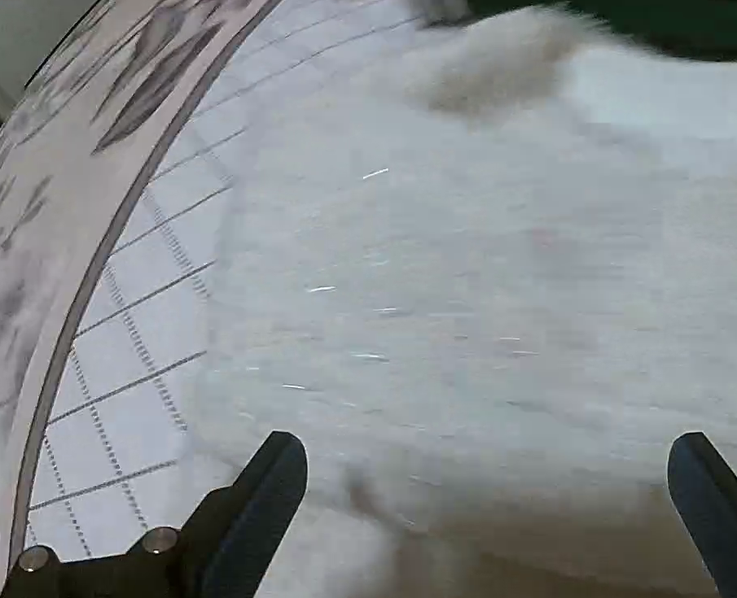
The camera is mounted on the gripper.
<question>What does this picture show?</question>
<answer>A dark two-fingered gripper is over a pale, blurry, fuzzy-looking item with shiny streaks, lying on fabric with a grid pattern and a leaf print.</answer>
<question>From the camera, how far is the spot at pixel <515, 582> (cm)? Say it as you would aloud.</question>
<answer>sixteen centimetres</answer>
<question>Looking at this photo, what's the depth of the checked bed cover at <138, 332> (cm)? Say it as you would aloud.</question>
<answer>twenty-nine centimetres</answer>
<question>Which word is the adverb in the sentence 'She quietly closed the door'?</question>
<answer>Quietly</answer>
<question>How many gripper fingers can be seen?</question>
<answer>Two gripper fingers can be seen.</answer>
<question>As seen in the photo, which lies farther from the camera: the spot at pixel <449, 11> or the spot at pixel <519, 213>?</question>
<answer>the spot at pixel <449, 11></answer>
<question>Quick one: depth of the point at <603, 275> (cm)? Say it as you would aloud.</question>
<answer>twenty centimetres</answer>
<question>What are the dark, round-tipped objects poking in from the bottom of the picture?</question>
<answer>They are the fingers of a gripper.</answer>
